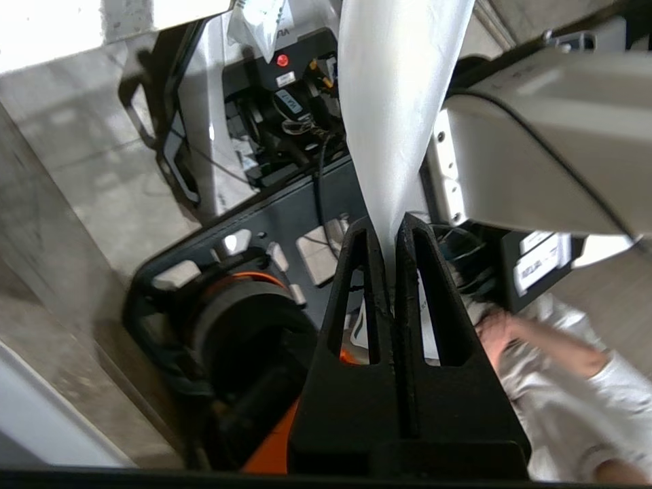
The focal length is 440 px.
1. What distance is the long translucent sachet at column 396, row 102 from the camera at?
Approximately 10.6 centimetres
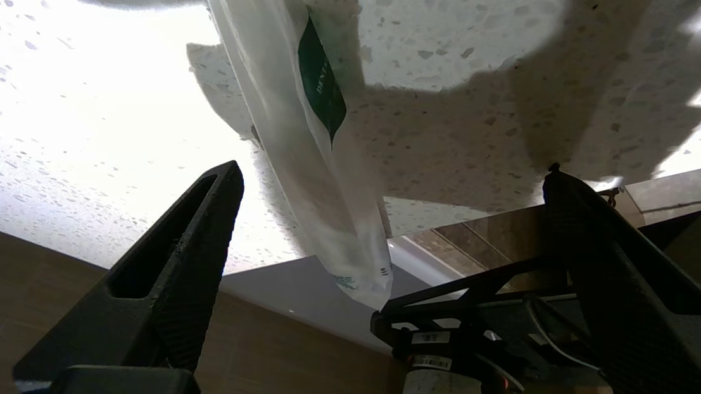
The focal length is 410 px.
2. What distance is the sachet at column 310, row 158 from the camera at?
Approximately 11.8 centimetres
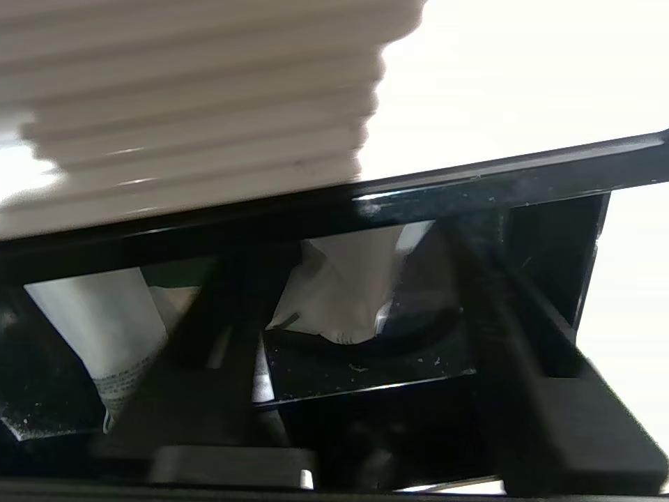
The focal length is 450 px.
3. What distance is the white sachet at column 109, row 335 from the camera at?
Approximately 14.6 centimetres
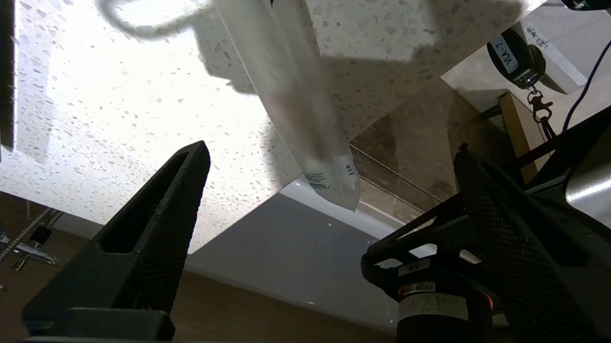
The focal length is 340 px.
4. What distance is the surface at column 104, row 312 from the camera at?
Approximately 6.5 centimetres
